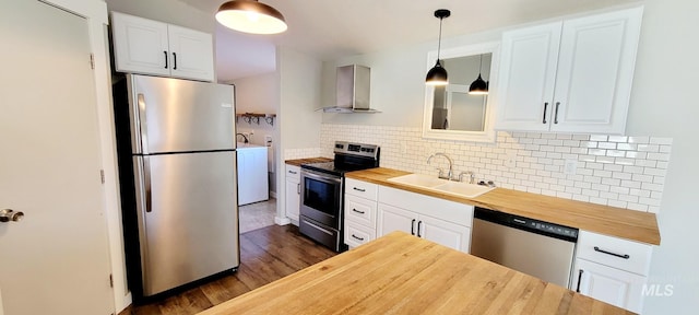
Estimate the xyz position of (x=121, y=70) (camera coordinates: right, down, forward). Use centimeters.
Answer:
(-161, -62, 197)

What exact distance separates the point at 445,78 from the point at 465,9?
21.1 inches

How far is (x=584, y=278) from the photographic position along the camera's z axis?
66.1 inches

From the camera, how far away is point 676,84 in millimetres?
1793

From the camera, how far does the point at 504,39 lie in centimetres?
214

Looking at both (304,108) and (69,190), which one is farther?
(304,108)

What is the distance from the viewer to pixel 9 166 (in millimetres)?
1407

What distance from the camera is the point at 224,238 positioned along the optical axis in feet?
8.20

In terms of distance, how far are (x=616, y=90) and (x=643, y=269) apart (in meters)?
1.06

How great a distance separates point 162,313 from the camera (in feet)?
6.80

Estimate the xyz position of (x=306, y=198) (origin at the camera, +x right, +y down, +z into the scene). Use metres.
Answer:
(-0.54, 0.51, 3.48)

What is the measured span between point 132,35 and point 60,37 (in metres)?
0.43

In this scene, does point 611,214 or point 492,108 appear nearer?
point 611,214

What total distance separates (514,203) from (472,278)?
125cm

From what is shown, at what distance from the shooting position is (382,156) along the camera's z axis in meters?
3.47

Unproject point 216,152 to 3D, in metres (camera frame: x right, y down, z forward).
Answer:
(-1.12, -0.04, 2.35)

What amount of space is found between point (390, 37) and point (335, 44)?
694 mm

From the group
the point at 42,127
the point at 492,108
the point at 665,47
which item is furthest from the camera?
the point at 492,108

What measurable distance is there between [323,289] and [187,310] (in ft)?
5.97

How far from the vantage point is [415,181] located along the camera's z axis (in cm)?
288

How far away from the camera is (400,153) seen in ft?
10.8

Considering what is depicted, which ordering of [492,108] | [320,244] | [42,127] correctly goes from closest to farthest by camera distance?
[42,127]
[492,108]
[320,244]

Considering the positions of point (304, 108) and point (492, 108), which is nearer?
point (492, 108)
